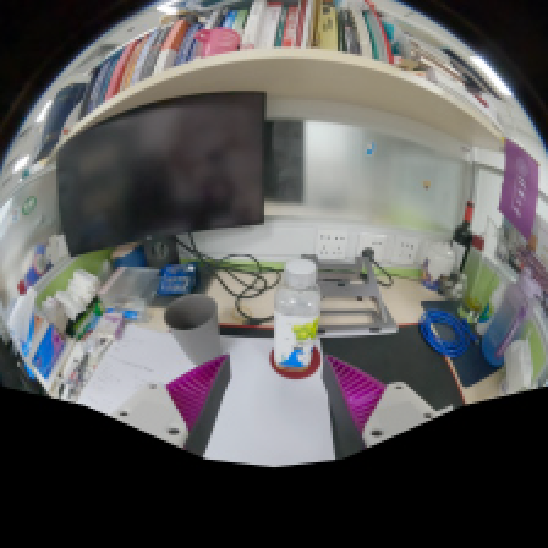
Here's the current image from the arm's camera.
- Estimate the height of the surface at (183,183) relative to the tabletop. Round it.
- 26 cm
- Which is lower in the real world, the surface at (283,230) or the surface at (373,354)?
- The surface at (373,354)
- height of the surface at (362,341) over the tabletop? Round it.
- 0 cm
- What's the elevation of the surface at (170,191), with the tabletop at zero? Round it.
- 25 cm
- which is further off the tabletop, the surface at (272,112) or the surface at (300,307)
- The surface at (272,112)
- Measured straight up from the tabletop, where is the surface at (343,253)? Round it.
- 6 cm
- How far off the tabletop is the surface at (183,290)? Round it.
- 3 cm
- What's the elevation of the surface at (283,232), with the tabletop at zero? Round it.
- 11 cm
